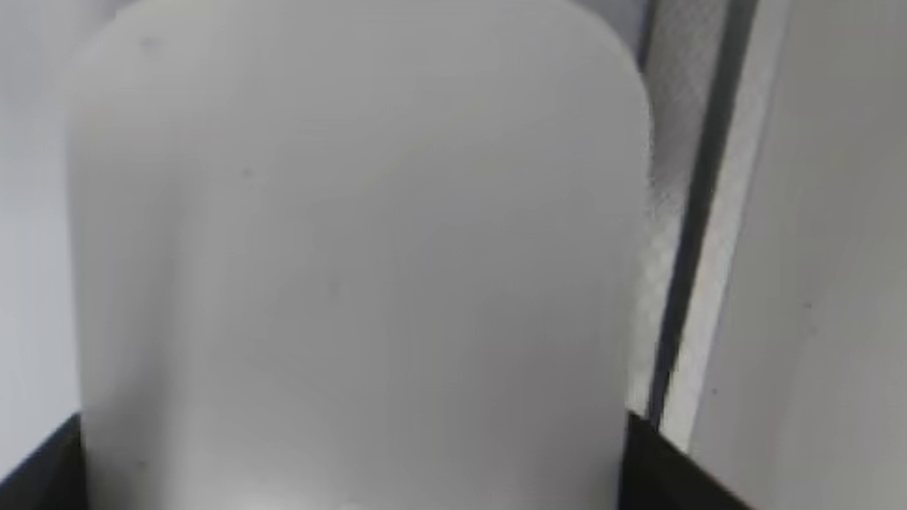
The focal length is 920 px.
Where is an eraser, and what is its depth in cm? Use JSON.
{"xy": [356, 292], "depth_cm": 9.5}
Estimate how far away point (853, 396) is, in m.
0.16
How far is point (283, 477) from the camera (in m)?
0.10
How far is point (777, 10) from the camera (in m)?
0.13
